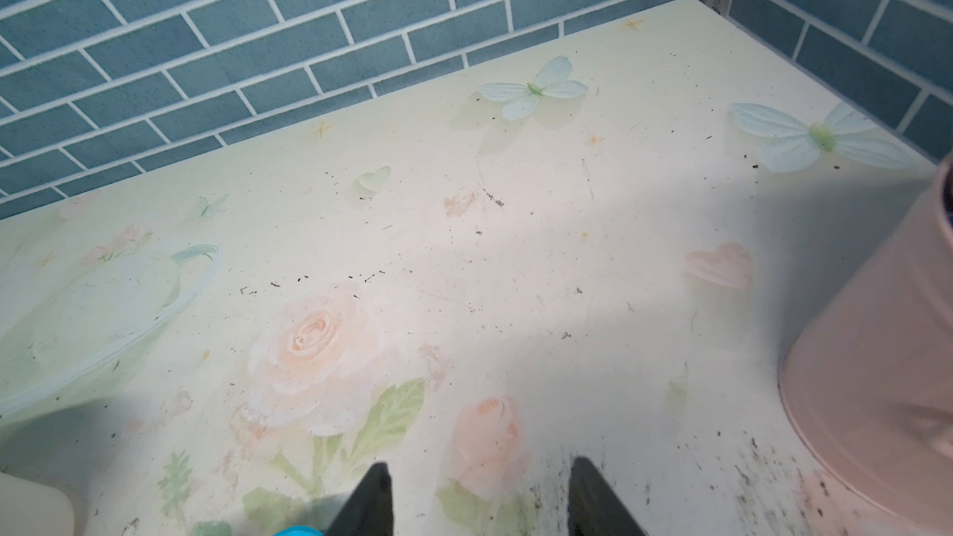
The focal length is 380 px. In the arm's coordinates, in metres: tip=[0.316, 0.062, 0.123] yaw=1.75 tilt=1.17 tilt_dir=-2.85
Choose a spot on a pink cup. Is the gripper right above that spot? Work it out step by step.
Pink cup: at (887, 376)
Going straight down, the gripper lands at: (531, 532)
Error right in the picture ≈ 0.134 m
Error up in the picture ≈ 0.034 m
Picture right, in the arm's axes = (cos(yaw), sin(yaw)) = (cos(1.75), sin(1.75)) = (-0.178, 0.984)
Picture up, in the arm's axes = (-sin(yaw), cos(yaw)) = (-0.984, -0.178)
Move = error right · picture right + error up · picture up = 0.134 · (-0.178, 0.984) + 0.034 · (-0.984, -0.178) = (-0.057, 0.126) m
Target = tip + move = (0.316, 0.062) + (-0.057, 0.126) = (0.259, 0.188) m
Length of the move = √((-0.057)² + 0.126²) = 0.138 m
Lined up (within 0.02 m)? 0.138 ≥ 0.02, so no
